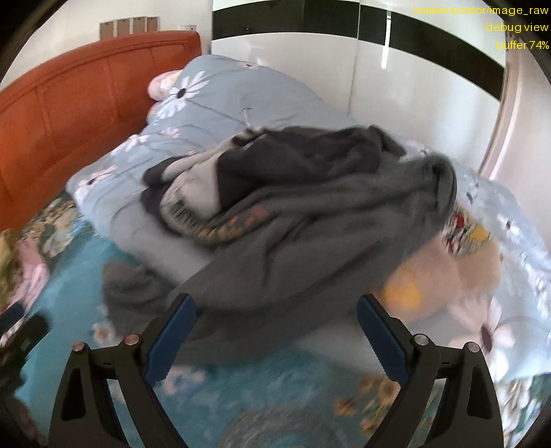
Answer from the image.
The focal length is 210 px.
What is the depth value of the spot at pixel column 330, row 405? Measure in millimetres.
188

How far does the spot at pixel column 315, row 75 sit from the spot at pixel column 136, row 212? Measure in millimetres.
1208

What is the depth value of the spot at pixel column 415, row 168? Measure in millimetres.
176

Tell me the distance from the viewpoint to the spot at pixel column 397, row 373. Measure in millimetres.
60

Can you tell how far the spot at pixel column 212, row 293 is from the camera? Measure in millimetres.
189

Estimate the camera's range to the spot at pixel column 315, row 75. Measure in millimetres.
968

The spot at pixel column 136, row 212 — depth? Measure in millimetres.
340

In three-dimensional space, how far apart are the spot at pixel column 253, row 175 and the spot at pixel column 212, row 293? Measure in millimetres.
123

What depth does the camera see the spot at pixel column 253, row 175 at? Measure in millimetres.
211

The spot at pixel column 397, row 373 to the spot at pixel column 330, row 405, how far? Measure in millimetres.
197

